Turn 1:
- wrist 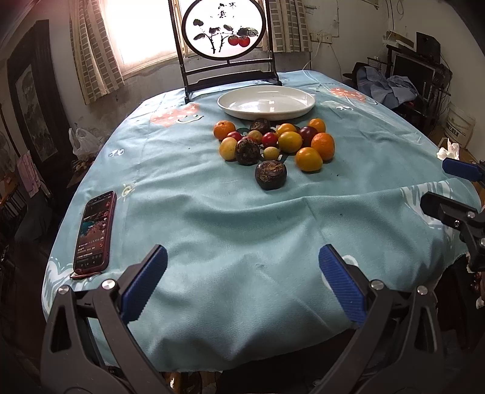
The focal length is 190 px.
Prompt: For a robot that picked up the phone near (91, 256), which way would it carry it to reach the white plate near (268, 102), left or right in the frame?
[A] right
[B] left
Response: A

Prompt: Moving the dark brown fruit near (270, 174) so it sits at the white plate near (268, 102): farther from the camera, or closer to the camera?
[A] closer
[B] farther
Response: B

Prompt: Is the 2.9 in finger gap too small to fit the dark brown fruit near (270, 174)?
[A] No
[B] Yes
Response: A

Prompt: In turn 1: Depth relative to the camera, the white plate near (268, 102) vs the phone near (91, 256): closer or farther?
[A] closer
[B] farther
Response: B

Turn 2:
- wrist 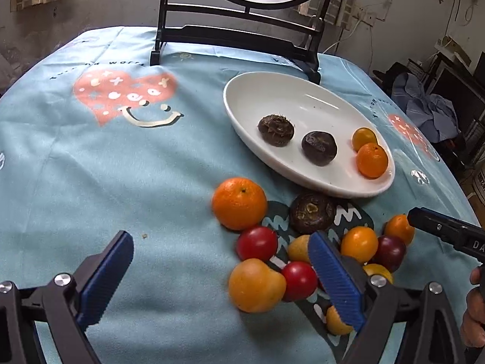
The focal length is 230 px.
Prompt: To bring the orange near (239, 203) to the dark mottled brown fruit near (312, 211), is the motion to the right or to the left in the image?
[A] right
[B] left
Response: A

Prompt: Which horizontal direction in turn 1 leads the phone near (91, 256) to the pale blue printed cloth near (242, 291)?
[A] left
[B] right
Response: B

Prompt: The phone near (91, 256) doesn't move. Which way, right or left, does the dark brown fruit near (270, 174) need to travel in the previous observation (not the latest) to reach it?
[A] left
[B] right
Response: A

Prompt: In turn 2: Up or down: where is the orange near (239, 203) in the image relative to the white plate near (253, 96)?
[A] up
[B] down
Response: B

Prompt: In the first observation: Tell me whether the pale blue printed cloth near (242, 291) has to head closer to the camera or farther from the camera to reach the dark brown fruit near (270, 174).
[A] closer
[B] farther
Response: B

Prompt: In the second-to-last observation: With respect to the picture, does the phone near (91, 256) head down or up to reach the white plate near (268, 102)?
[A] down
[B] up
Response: B

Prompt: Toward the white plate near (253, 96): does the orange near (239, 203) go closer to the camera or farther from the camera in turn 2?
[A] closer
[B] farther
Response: B

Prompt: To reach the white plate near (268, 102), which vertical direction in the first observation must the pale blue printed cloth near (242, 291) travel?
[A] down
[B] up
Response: B

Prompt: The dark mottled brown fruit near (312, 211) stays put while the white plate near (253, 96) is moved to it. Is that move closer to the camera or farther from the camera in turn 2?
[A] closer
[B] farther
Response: A

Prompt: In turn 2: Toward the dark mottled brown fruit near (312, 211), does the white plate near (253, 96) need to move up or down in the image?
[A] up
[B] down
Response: B

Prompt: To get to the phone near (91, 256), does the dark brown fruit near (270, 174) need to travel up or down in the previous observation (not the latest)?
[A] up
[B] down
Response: B

